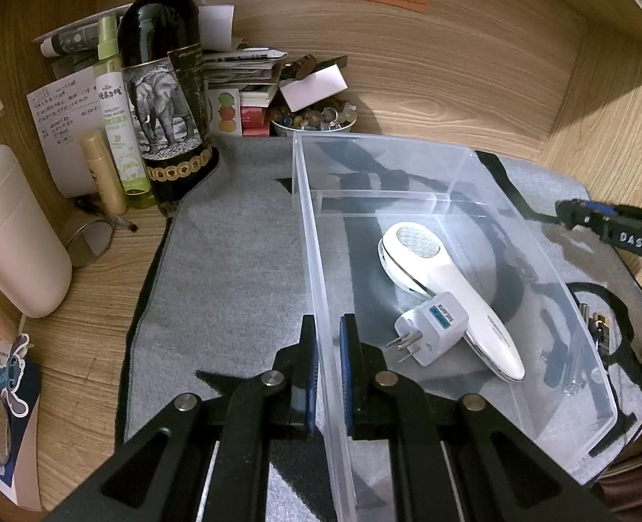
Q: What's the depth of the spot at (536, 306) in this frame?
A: Around 0.156 metres.
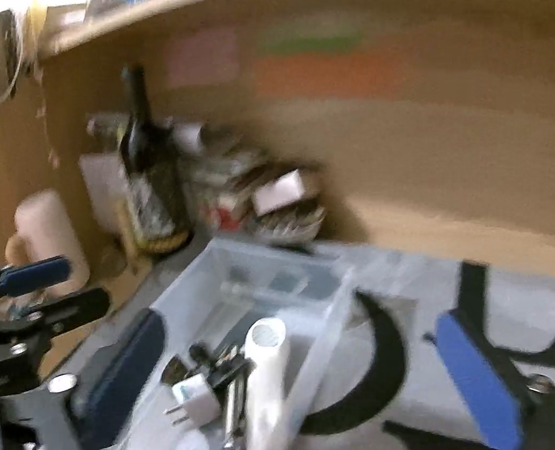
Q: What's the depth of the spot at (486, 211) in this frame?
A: Around 0.393 metres.
